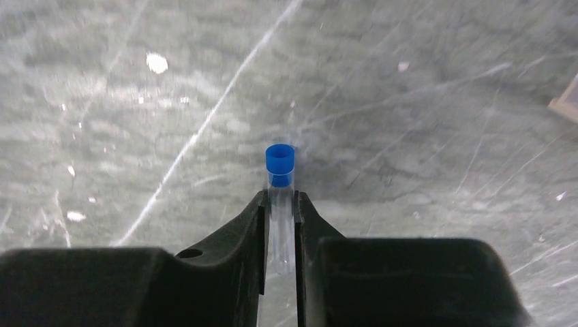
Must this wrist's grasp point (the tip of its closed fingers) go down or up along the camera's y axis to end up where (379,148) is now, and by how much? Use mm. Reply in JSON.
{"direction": "up", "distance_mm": 25}

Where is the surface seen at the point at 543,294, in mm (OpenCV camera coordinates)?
(193, 103, 227)

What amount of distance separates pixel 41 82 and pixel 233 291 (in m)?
0.116

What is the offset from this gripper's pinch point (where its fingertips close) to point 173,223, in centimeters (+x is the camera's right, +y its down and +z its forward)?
(-5.8, 1.4, 0.7)

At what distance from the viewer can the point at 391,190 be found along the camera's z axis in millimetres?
156

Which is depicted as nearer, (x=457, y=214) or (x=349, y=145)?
(x=349, y=145)

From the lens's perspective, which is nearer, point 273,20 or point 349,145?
point 273,20

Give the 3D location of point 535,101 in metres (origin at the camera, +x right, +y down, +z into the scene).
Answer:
(0.111, -0.028, 0.135)

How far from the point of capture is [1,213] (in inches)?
5.66

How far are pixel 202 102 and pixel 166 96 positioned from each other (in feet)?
0.047

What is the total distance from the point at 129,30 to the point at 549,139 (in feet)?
0.642

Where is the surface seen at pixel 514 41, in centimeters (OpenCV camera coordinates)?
(9.0, -4.9, 11.9)

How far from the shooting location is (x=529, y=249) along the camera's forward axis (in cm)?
19.4

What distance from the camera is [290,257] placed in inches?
6.99

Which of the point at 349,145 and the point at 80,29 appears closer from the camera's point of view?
the point at 80,29

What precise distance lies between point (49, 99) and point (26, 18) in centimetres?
2.9

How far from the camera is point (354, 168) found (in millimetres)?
147

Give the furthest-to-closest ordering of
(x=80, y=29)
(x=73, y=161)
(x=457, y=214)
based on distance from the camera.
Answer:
(x=457, y=214), (x=73, y=161), (x=80, y=29)

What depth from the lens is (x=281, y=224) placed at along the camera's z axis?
158mm

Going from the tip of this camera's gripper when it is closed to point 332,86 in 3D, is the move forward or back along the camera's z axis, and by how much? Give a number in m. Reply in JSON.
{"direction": "back", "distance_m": 0.026}

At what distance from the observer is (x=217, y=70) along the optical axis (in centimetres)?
11.6

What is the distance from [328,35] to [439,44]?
4.5cm

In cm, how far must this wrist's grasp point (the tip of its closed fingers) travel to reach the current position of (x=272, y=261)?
5.2

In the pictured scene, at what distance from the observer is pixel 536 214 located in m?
0.176

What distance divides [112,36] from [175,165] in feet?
0.189

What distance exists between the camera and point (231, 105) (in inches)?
4.89

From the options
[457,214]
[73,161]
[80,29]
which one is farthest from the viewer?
[457,214]
